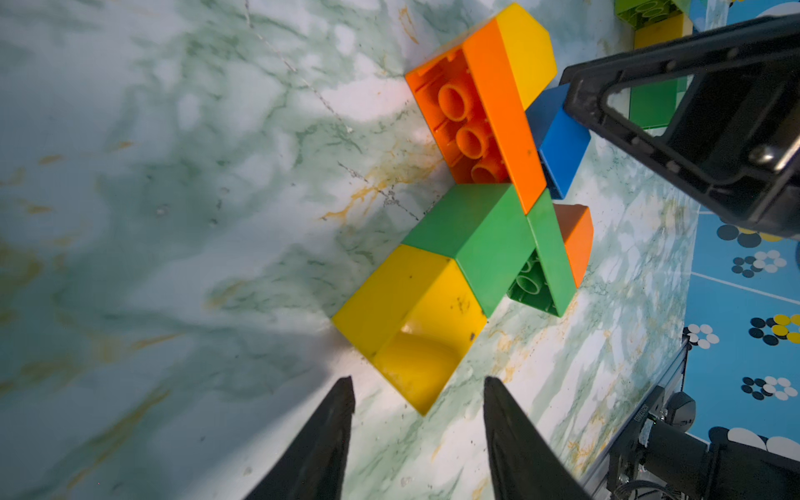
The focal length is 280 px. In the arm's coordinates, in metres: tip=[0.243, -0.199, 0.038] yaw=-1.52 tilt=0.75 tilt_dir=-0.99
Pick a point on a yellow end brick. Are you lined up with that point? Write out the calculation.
Yellow end brick: at (411, 311)
Where the gripper would land if it went straight down: (412, 393)
Offset right in the picture ~ -0.003 m
Offset up in the picture ~ 0.029 m
Picture right, in the arm's axes = (cos(yaw), sin(yaw)) = (cos(-1.52), sin(-1.52)) = (0.051, -0.999)
Picture up, in the arm's axes = (-sin(yaw), cos(yaw)) = (0.999, 0.051)
Move = offset right * picture right + offset up * picture up = -0.003 * (0.051, -0.999) + 0.029 * (0.999, 0.051) = (0.029, 0.004) m
Goal = tip + move = (0.243, -0.199) + (0.029, 0.004) = (0.272, -0.195) m
Length of the move = sqrt(0.029**2 + 0.004**2) = 0.029 m
Lined up (within 0.02 m)? 0.029 >= 0.02, so no
